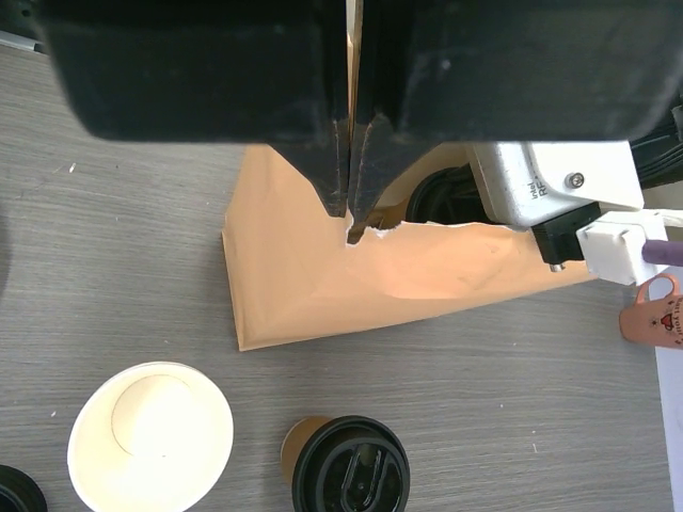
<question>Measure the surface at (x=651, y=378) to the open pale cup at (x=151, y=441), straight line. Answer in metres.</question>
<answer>Approximately 0.640 m</answer>
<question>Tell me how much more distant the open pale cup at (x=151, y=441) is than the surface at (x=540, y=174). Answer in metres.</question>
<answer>Approximately 0.181 m</answer>
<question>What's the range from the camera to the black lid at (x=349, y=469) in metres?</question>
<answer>Approximately 0.283 m</answer>
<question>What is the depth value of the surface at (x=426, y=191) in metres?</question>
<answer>Approximately 0.308 m</answer>
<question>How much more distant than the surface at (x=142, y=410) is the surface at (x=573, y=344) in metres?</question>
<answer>Approximately 0.215 m</answer>
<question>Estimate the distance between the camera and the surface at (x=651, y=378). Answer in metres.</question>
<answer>Approximately 0.580 m</answer>
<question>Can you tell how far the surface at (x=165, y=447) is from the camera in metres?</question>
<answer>Approximately 0.316 m</answer>
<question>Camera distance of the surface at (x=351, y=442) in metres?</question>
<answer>Approximately 0.285 m</answer>
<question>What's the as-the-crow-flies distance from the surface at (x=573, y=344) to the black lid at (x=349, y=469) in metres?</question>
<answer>Approximately 0.387 m</answer>
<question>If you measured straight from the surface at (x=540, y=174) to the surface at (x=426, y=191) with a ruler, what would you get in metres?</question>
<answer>Approximately 0.176 m</answer>
